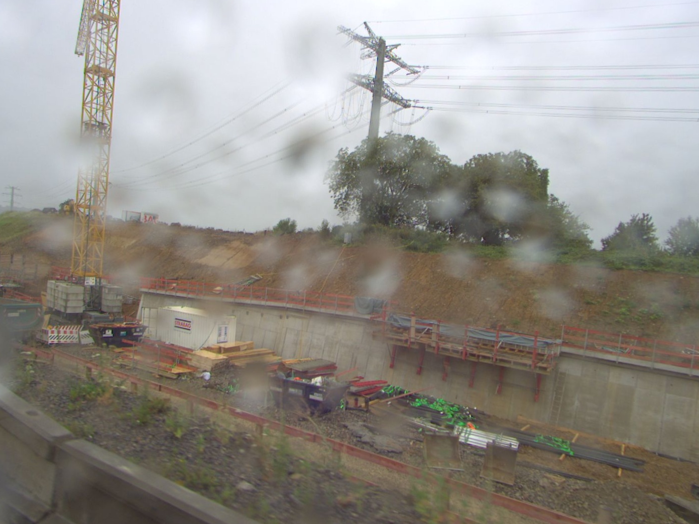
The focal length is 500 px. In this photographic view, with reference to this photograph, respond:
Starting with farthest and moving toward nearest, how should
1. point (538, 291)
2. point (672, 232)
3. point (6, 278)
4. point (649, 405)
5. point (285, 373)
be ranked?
point (6, 278) > point (672, 232) > point (538, 291) > point (649, 405) > point (285, 373)

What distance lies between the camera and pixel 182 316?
3529 cm

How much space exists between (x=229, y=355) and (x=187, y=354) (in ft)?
10.7

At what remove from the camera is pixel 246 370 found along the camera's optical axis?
27.9m

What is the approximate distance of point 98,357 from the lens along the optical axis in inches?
1177

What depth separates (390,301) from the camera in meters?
34.5

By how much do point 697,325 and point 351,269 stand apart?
26063 mm

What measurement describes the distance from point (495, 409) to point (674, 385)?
912 cm

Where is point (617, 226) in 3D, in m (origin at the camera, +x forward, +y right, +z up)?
(72.79, 37.86, 4.79)

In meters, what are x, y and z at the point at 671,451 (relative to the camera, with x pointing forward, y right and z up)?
(25.45, 16.11, -9.21)

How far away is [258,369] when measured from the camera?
30.3 m

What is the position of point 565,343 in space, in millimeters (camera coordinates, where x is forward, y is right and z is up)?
(28574, 12167, -4458)

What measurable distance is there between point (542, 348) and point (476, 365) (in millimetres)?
3988

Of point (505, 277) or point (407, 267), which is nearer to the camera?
point (505, 277)

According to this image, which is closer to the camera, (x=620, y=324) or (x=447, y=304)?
(x=620, y=324)

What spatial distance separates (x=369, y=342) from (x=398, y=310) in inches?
153

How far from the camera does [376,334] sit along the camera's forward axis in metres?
32.5

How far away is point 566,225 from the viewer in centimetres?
5184

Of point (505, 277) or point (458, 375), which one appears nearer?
point (458, 375)

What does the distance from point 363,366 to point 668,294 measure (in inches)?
784

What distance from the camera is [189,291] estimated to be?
4624 centimetres

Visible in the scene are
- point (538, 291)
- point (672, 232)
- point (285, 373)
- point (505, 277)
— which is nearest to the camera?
point (285, 373)

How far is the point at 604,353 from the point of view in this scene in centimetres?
2751
